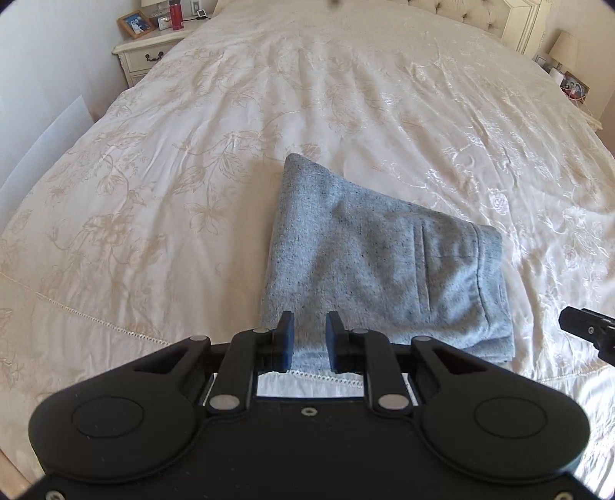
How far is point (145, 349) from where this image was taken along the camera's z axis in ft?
0.803

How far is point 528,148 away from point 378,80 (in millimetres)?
363

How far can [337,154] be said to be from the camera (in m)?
0.392

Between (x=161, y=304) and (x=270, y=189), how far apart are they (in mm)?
187

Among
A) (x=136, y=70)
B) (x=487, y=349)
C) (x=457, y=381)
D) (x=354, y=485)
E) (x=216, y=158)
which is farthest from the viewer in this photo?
(x=136, y=70)

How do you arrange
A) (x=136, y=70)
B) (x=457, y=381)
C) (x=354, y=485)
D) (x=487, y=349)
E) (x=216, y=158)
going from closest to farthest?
1. (x=354, y=485)
2. (x=457, y=381)
3. (x=487, y=349)
4. (x=216, y=158)
5. (x=136, y=70)

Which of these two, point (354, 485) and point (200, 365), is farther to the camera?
point (200, 365)

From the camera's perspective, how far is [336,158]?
1.269ft

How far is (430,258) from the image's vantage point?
274 millimetres

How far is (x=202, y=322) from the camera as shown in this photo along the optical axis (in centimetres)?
26.7

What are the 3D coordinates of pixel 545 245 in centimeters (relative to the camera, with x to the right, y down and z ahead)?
(36.6, -1.0, 33.7)

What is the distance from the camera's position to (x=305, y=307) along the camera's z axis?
9.45 inches

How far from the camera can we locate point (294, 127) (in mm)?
421

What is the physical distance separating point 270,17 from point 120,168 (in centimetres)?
92.0

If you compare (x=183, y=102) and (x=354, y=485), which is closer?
(x=354, y=485)

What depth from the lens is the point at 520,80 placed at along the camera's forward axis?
0.667m

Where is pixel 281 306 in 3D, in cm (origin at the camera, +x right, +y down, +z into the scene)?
(-2.5, 4.6, 23.9)

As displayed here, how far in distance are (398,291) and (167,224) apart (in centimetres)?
27.1

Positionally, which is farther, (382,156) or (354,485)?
(382,156)

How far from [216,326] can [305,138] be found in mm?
298

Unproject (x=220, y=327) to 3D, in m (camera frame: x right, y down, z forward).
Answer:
(-0.090, 0.075, 0.266)

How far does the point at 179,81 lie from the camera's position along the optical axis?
1.746 ft

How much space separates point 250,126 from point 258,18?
847 millimetres
